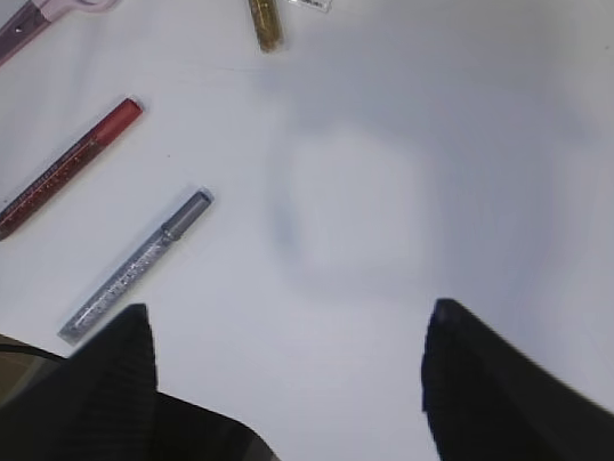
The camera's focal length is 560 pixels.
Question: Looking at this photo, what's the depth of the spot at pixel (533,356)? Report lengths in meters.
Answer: 0.337 m

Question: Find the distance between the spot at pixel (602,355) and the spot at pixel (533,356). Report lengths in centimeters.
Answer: 3.7 cm

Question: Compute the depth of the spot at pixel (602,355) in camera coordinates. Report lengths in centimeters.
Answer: 33.2 cm

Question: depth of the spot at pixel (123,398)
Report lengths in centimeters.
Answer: 10.0 cm

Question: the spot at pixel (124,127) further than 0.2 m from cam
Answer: yes

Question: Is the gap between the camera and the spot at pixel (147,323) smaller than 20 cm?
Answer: yes

